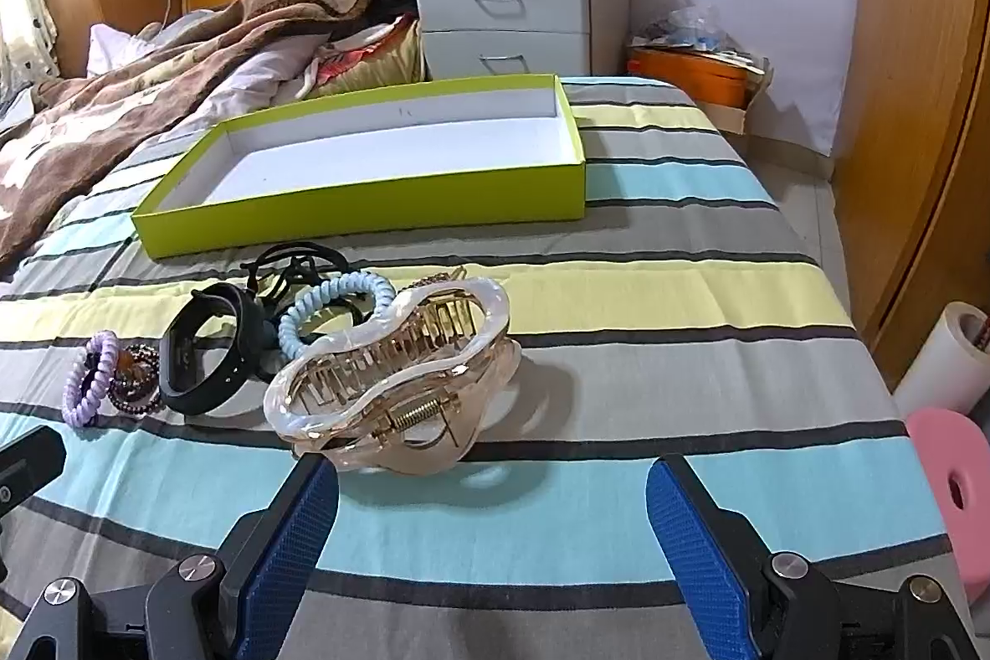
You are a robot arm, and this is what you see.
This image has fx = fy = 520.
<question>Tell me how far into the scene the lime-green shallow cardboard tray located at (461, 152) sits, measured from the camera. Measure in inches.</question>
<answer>13.1 in, roughly.</answer>
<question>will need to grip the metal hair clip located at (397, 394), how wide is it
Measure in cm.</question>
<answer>Something like 7.9 cm.</answer>
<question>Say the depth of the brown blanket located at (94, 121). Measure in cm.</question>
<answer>Looks like 87.6 cm.</answer>
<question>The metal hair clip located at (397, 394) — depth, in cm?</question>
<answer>About 15.2 cm from the camera.</answer>
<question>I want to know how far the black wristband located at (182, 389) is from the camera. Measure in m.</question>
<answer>Estimated at 0.190 m.</answer>
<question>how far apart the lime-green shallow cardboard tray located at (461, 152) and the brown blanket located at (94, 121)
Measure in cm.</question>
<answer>Approximately 112.3 cm.</answer>
